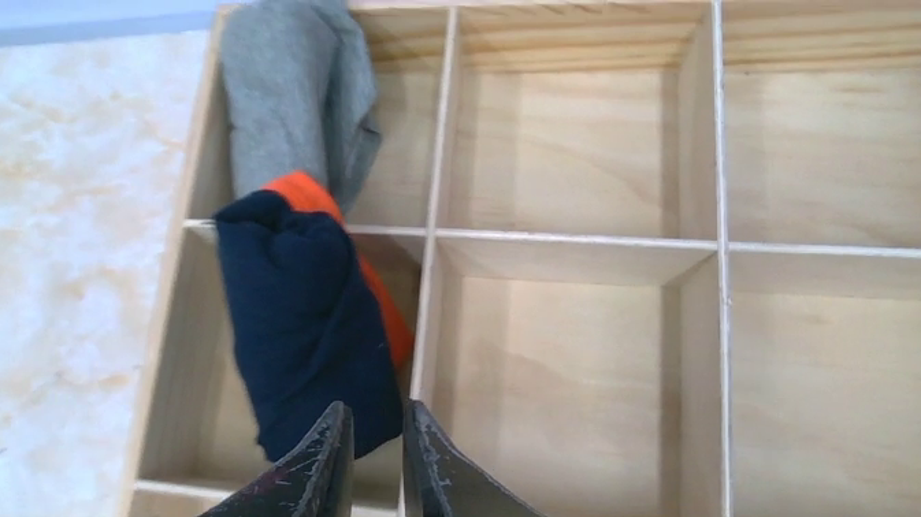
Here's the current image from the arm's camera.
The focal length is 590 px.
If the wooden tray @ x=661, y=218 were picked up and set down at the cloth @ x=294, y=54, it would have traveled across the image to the left.
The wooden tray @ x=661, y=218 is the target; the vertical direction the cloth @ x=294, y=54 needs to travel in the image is down.
